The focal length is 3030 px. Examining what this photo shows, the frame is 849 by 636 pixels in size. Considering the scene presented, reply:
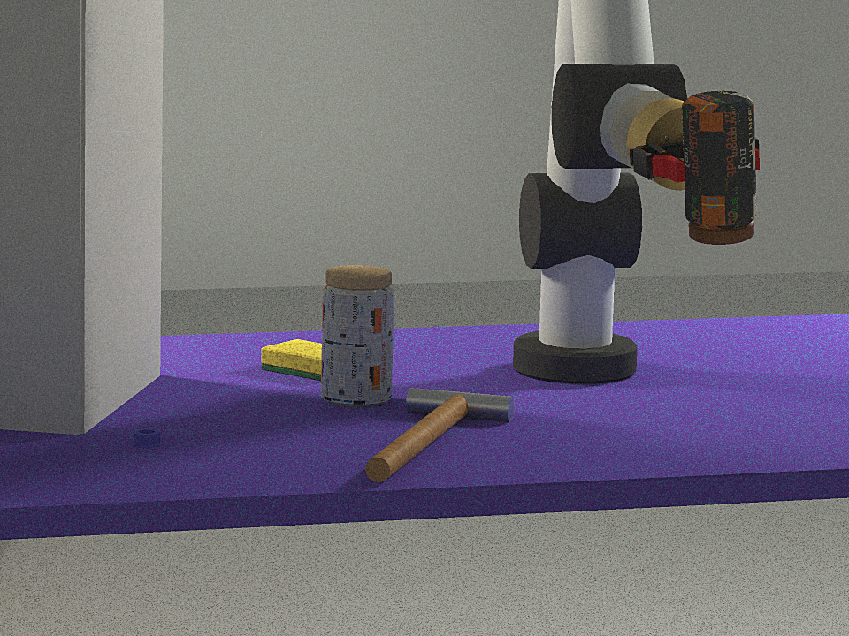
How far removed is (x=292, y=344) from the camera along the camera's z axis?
11.125 ft

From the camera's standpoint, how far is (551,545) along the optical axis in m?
5.61

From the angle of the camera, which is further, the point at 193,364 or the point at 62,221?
the point at 193,364

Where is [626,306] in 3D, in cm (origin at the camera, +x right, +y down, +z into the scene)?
(52.9, -2.9, 791.8)

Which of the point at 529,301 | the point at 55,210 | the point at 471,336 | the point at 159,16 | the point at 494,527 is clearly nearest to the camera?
the point at 55,210

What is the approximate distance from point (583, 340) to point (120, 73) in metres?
0.62

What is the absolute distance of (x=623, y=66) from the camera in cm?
304.7

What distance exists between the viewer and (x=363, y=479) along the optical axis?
9.538 ft

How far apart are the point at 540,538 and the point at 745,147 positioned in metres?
2.89

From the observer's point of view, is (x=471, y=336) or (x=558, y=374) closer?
(x=558, y=374)

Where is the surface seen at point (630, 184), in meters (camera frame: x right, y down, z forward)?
(0.228, -0.149, 3.355)

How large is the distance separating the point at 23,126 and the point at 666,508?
307.3 cm

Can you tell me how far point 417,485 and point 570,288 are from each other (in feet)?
1.74

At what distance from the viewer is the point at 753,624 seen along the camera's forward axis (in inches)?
202.89

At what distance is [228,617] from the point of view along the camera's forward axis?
5.12 metres

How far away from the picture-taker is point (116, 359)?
10.366 ft

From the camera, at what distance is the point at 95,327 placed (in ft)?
10.10
